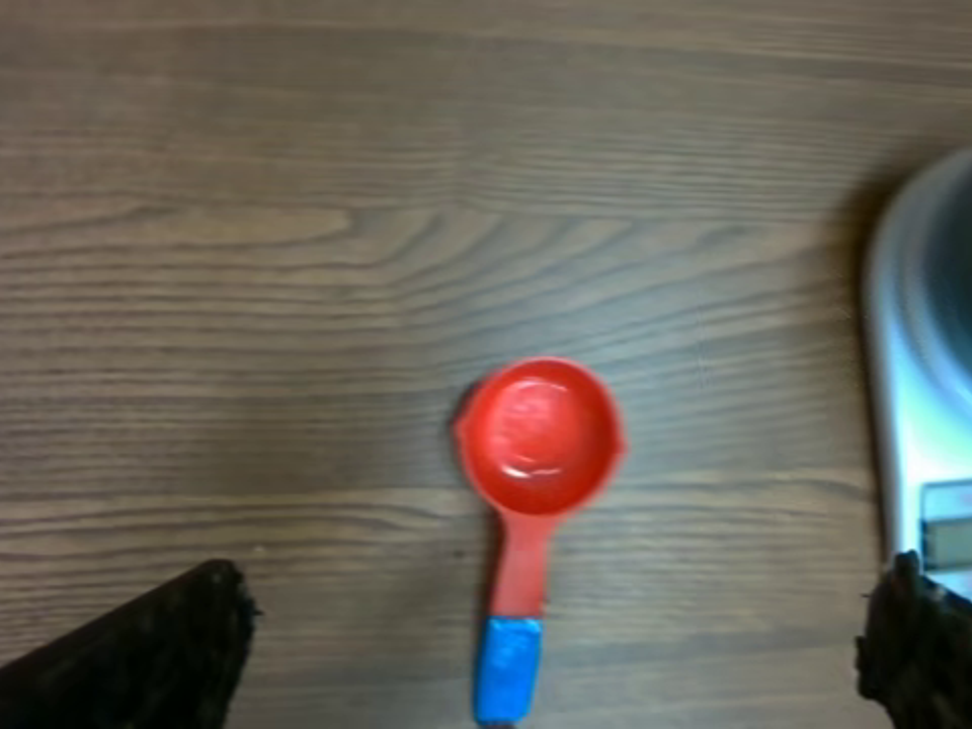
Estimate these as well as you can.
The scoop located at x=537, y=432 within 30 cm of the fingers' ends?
Yep
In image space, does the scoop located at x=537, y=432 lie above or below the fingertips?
Above
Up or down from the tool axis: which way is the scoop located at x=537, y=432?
Down
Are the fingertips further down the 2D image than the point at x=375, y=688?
Nope
